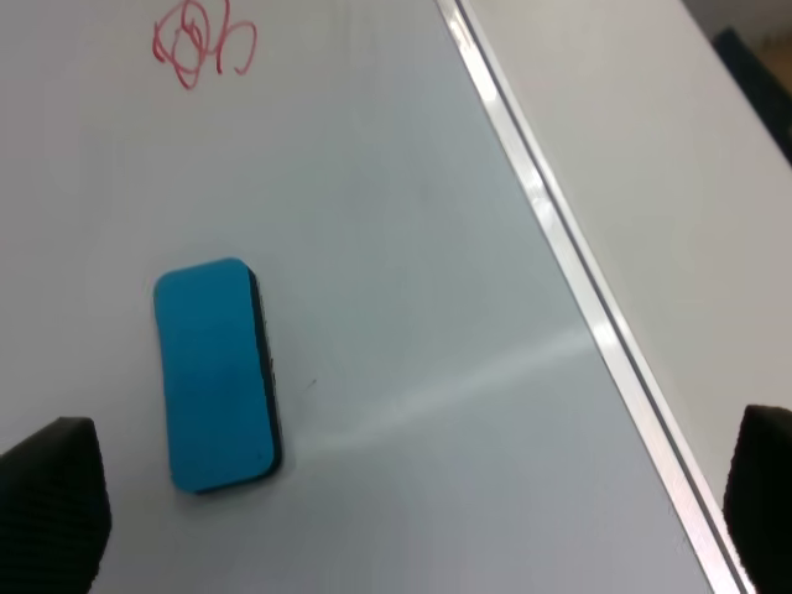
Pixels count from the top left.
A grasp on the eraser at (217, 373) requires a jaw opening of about 0.057 m.
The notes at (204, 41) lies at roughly 0.507 m from the camera.
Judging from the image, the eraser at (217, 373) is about 0.124 m long.
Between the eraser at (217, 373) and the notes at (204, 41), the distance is 0.245 m.
